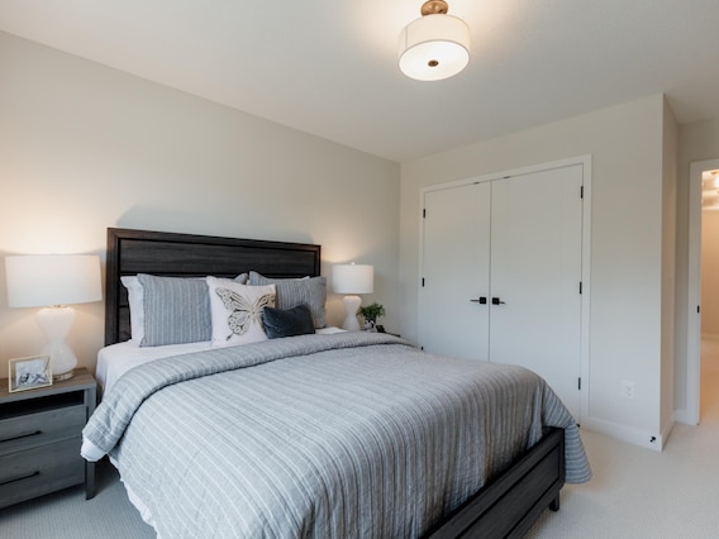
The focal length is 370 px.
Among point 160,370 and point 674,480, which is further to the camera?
point 674,480

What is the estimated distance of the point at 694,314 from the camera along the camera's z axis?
3.00 meters

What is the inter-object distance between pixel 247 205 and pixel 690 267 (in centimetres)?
364

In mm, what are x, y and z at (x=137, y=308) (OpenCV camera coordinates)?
(-1336, 232, 2269)

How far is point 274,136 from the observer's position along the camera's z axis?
320 cm

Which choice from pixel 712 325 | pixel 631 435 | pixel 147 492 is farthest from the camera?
pixel 712 325

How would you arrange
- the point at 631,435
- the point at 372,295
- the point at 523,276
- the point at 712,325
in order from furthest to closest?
1. the point at 712,325
2. the point at 372,295
3. the point at 523,276
4. the point at 631,435

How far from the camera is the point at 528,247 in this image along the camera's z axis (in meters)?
3.27

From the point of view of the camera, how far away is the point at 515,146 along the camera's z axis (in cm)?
333

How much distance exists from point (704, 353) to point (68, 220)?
7.56 metres

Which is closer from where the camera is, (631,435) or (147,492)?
(147,492)

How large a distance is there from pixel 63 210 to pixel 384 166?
9.49ft

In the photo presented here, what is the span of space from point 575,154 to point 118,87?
3.34m

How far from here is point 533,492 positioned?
5.37 ft

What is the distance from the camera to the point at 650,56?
6.95 ft

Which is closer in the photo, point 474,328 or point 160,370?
point 160,370

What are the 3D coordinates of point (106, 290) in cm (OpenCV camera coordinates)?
(-158, 13, 237)

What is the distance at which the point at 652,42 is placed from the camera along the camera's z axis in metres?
1.99

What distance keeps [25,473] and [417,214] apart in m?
3.61

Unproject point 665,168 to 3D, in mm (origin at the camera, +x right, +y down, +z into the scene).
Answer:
(2165, -713, 2614)

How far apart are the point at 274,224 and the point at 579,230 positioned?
2.50 m

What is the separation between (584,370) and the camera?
293 cm

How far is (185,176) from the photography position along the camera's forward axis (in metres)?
2.72
